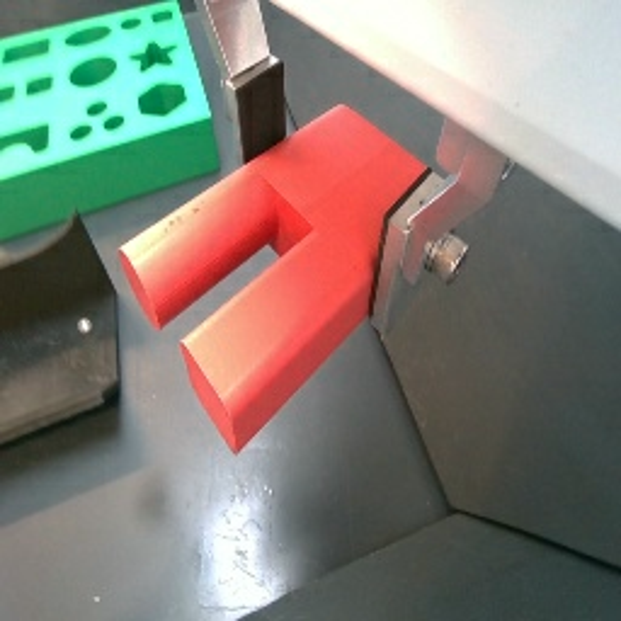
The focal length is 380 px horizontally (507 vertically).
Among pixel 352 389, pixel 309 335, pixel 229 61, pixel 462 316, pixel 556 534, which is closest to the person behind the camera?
pixel 309 335

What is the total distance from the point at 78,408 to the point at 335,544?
181mm

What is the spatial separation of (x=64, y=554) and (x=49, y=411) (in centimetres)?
6.9

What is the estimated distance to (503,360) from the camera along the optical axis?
0.749 ft

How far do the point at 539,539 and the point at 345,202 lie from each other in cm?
18.0

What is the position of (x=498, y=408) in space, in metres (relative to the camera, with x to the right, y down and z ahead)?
(0.117, 0.044, 0.226)

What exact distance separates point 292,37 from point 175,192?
21.8 cm

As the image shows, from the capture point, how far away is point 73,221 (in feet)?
0.92

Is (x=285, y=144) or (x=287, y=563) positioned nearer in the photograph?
(x=285, y=144)

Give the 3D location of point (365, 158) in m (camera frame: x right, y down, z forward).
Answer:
(0.024, -0.045, 0.148)

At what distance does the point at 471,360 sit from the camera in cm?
24.3

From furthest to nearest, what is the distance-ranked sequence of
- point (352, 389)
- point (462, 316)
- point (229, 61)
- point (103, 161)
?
point (103, 161) → point (352, 389) → point (462, 316) → point (229, 61)

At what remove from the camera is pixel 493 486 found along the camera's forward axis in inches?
8.75

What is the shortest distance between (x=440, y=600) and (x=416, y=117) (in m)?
0.26

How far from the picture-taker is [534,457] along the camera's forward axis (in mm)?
209

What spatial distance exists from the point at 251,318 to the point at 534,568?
182mm

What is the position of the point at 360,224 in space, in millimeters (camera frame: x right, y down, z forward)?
(20, -22, 131)

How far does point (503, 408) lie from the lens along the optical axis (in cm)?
22.4

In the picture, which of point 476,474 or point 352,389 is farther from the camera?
point 352,389

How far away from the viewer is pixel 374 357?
0.986 ft

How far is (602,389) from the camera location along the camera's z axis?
19.0 cm

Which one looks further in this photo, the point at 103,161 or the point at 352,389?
the point at 103,161

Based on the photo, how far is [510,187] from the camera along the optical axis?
0.24 metres
